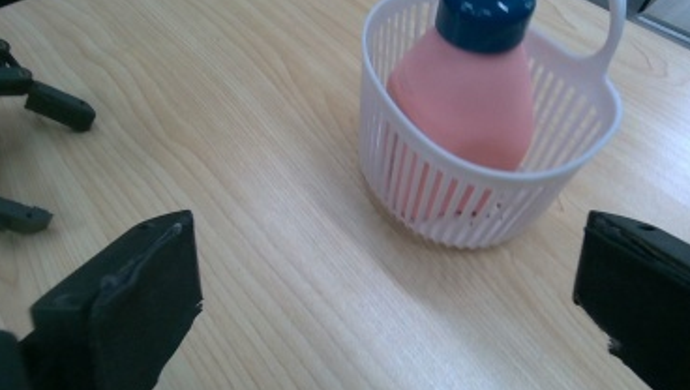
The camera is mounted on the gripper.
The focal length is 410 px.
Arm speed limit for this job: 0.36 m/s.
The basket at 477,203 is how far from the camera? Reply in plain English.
Looks like 187mm.

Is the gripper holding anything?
No, the gripper's jaws are open and nothing is between them in its grasp.

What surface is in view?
It is a light surface with a wood-grain look.

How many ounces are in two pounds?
There are 32 ounces in two pounds.

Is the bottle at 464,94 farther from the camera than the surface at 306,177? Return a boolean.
false

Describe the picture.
A pink bottle with a dark blue cap sits in a pale slatted plastic basket on a wood-grain surface, with black gripper parts at the photo's edges.

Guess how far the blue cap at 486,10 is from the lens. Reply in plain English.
Maybe 156mm.

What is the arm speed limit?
0.36 m/s

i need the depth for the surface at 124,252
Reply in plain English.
Depth: 72mm.

